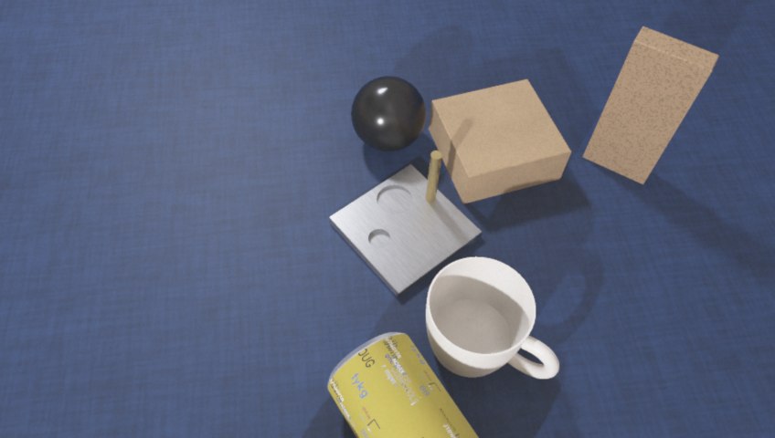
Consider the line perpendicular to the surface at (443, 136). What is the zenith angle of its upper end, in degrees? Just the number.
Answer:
89
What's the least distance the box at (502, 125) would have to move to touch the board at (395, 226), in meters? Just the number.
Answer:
0.01
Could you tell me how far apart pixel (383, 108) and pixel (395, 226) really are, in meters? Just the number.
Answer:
0.10
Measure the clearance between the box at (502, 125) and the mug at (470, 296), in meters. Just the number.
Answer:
0.09
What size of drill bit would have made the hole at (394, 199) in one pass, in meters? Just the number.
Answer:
0.03
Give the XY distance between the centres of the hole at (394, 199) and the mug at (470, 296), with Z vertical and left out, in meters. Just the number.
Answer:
0.14
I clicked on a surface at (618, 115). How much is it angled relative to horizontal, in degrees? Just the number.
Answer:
90
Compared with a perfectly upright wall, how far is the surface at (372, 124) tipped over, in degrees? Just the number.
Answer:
27
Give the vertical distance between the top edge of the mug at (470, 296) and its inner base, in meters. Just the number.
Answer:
0.06
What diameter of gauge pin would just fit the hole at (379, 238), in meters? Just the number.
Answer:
0.02
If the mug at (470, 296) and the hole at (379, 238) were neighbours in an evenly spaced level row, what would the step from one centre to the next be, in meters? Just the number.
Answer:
0.11
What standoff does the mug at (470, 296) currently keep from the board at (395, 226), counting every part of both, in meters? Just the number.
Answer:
0.03
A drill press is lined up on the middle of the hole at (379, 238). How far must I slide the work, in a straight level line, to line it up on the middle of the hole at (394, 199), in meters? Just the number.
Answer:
0.04
